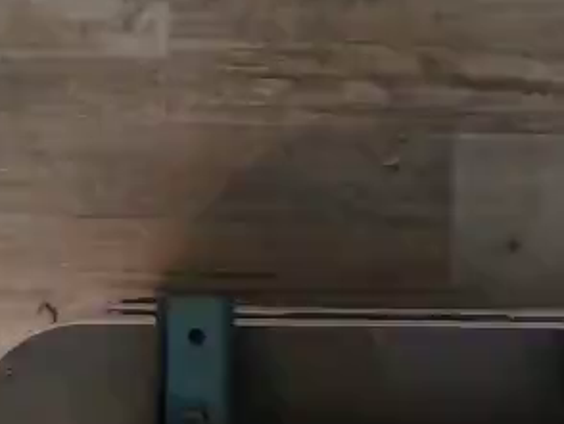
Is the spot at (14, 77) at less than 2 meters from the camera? yes
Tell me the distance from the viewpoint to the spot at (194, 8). around 100.1 centimeters
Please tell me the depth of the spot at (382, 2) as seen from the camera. around 99.0 centimeters
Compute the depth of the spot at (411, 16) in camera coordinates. around 98.9 centimeters
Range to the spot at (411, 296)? around 100.3 centimeters
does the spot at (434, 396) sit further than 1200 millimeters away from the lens no
